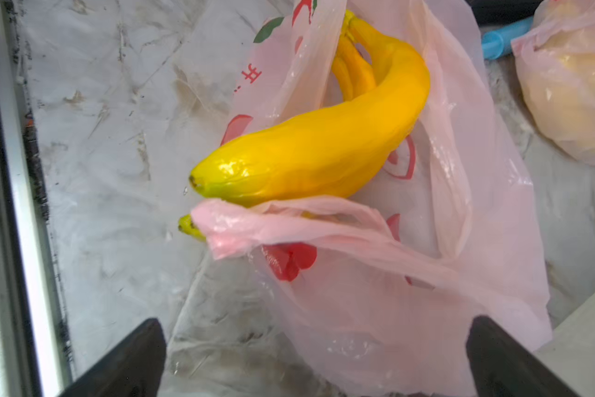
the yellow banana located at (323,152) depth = 14 centimetres
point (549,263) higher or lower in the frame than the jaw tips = Higher
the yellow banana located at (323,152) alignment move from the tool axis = Right 0 centimetres, up 3 centimetres
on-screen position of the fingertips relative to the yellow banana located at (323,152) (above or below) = Below
